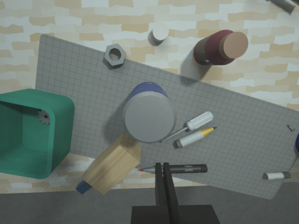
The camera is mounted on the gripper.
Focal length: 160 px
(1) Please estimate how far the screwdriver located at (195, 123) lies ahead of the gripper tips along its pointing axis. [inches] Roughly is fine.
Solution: The screwdriver located at (195, 123): 8 inches.
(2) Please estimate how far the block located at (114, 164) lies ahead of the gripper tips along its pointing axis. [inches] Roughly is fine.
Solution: The block located at (114, 164): 6 inches.
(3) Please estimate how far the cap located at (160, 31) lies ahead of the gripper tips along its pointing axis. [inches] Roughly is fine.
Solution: The cap located at (160, 31): 8 inches.
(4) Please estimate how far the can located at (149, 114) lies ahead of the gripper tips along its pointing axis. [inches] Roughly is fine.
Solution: The can located at (149, 114): 4 inches.
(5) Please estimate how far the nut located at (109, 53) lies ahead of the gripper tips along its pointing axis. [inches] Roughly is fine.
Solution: The nut located at (109, 53): 8 inches.
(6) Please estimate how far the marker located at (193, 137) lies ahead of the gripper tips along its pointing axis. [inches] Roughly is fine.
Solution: The marker located at (193, 137): 8 inches.
